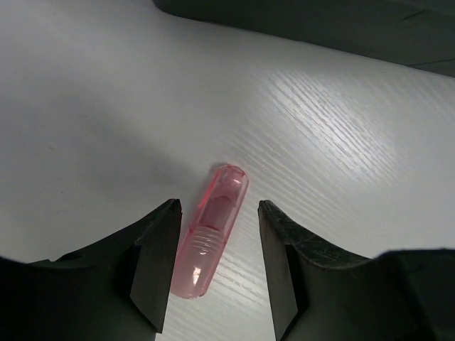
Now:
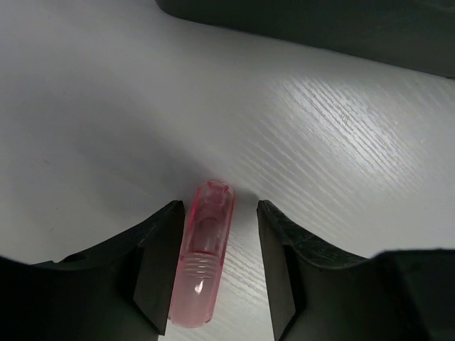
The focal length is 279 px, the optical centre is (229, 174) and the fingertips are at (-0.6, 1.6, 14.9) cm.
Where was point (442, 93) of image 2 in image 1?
[404, 80]
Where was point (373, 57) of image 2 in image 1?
[344, 48]
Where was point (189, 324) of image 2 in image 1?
[186, 295]
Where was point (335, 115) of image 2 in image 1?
[313, 100]
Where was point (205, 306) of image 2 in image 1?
[203, 279]
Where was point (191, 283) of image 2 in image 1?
[195, 257]
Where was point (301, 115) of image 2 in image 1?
[283, 101]
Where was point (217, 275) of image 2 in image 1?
[219, 252]
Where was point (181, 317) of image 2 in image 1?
[180, 288]
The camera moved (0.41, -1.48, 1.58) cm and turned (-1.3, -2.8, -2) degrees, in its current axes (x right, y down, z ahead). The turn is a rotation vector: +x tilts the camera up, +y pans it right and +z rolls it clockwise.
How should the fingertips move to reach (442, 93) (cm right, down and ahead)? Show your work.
Match in image 1: (404, 80)
Lens distortion: small
Without the rotation = (404, 80) rotated by (1.3, 2.8, 2) degrees = (429, 76)
Shift in y = 76 - 93 = -17 px
Pixels from centre = 76 - 174 = -98 px
Depth = (focal length · move down - pixels from centre · move ahead) / shift = (279 · (-1.48) - (-98) · 1.58) / (-17) = (-412.92 - (-154.84)) / (-17) = -258.08 / (-17) = 15.2 cm
Right of the camera ≈ 11.8 cm
Down from the camera ≈ -4.5 cm
From the fingertips = (right, down, depth) - fingertips = (11.8, -4.5, 15.2) - (-0.6, 1.6, 14.9) = (12.4, -6.1, 0.3) cm
Between the fingers? no
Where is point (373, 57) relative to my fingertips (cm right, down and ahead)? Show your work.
Match in image 1: (344, 48)
Lens distortion: small
Without the rotation = (344, 48) rotated by (1.3, 2.8, 2) degrees = (366, 42)
Shift in y = 42 - 57 = -15 px
Pixels from centre = 42 - 174 = -132 px
Depth = (focal length · move down - pixels from centre · move ahead) / shift = (279 · (-1.48) - (-132) · 1.58) / (-15) = (-412.92 - (-208.56)) / (-15) = -204.36 / (-15) = 13.6 cm
Right of the camera = (x - centre x) · depth / focal length = (373 - 229) · 13.6 / 279 = 7.0 cm
Down from the camera = (y - centre y) · depth / focal length = (57 - 174) · 13.6 / 279 = -5.7 cm
From the fingertips = (right, down, depth) - fingertips = (7.0, -5.7, 13.6) - (-0.6, 1.6, 14.9) = (7.6, -7.3, -1.3) cm
Between the fingers? no
